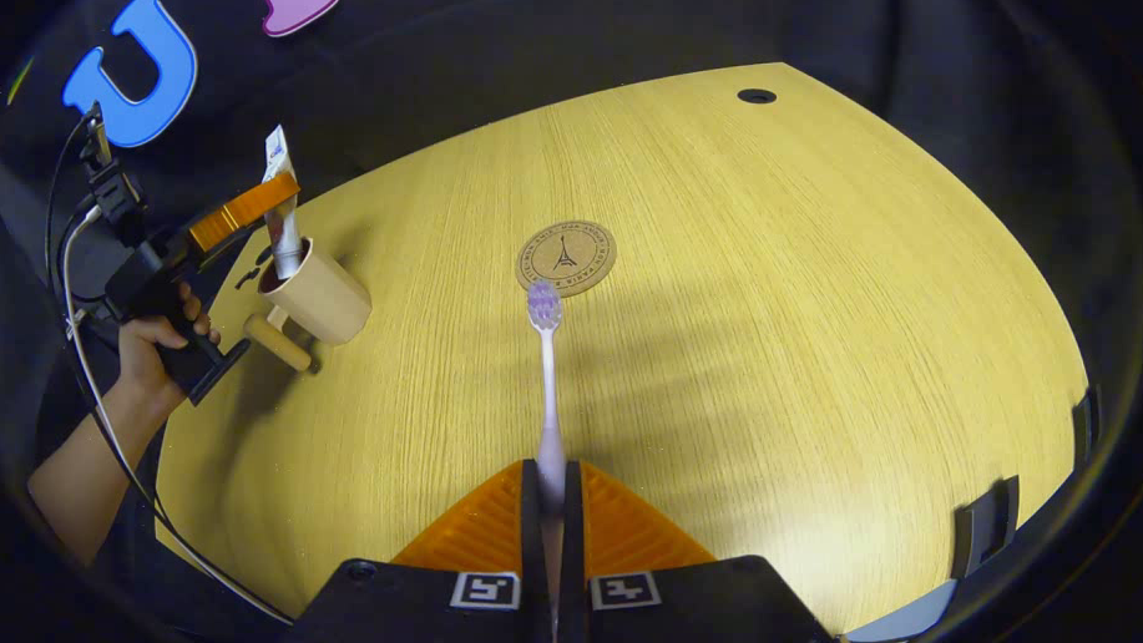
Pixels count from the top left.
gripper opening for the coaster	9 cm.
farther item, the coaster vs the bench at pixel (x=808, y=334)	The coaster.
